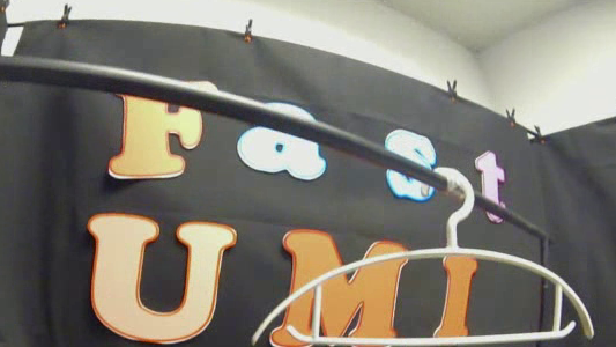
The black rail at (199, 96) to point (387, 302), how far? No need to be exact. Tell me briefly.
Straight line: 0.76 m.
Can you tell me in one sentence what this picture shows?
A pale plastic clothes hanger hangs from a dark rail in front of a black fabric backdrop decorated with big colourful cut-out letters.
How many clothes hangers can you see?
There is one clothes hanger.
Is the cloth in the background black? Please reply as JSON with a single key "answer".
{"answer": "yes"}
